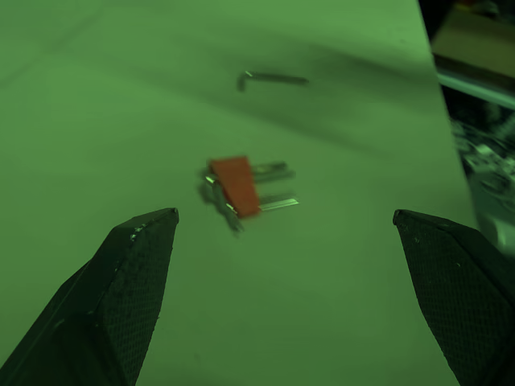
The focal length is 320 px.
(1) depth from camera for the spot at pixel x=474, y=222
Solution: 23.4 cm
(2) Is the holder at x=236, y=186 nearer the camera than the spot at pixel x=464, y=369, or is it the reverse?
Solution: the spot at pixel x=464, y=369
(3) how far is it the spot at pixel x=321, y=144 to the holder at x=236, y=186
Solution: 9.4 cm
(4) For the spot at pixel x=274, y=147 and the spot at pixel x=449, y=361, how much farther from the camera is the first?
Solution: 18.3 cm
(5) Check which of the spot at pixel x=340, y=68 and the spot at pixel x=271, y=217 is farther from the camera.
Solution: the spot at pixel x=340, y=68
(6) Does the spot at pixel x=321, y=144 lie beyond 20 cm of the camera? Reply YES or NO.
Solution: YES
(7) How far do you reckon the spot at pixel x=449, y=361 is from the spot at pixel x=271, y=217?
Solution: 14.8 cm
